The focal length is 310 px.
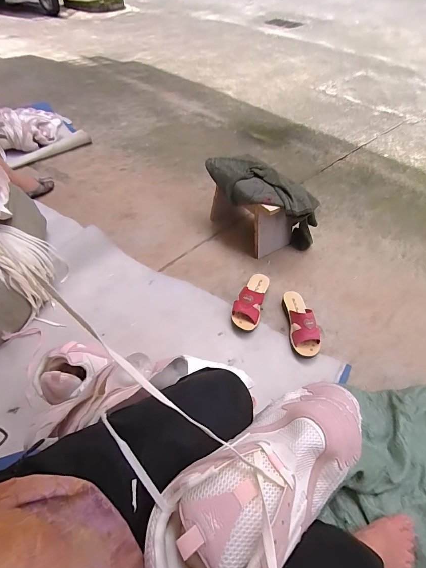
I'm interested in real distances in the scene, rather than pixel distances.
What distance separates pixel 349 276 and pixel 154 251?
712mm

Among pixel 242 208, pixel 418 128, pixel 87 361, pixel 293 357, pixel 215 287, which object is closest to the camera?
pixel 87 361

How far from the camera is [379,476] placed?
65.6 cm

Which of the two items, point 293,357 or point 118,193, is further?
point 118,193

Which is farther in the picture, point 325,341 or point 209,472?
point 325,341

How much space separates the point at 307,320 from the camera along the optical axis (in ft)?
2.848

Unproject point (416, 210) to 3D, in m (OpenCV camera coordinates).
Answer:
(0.891, -0.321, 1.348)

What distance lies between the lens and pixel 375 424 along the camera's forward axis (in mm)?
734

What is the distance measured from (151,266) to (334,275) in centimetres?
66.3

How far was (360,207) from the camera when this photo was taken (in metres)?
1.361

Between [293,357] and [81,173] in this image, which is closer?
[293,357]

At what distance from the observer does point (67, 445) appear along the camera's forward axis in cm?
36.1

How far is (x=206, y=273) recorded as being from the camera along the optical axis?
1077 millimetres

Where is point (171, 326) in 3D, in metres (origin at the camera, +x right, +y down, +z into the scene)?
(-0.128, 0.130, 0.948)

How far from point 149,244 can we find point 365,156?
1.327 metres

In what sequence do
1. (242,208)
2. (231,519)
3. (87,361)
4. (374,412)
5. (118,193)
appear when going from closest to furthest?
(231,519), (87,361), (374,412), (242,208), (118,193)

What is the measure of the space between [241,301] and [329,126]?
5.223ft

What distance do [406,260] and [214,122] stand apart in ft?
4.594

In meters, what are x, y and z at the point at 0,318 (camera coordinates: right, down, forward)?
(-0.563, 0.093, 0.820)

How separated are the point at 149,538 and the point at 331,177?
1616mm

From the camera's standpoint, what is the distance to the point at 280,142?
1755 millimetres

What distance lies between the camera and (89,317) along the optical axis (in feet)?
3.086

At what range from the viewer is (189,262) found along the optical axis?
1129 mm
